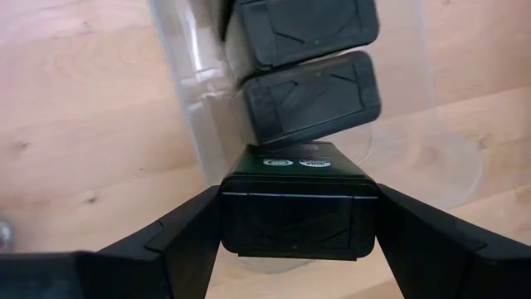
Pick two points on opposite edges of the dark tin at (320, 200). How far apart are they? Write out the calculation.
Actual size ≈ 5.3 cm
Opposite edges: (220, 197), (378, 202)
Apparent size = √((378 - 220)² + (202 - 197)²) = 158 px
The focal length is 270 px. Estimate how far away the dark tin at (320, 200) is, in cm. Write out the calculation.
Distance from the camera = focal length × actual size / apparent size = 270 × 5.3 / 158 = 9.1 cm
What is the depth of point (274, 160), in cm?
11.3
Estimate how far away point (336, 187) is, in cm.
8.8
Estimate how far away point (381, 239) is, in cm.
9.1
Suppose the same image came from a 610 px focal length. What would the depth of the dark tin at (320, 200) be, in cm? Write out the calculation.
Distance from the camera = focal length × actual size / apparent size = 610 × 5.3 / 158 = 20.5 cm
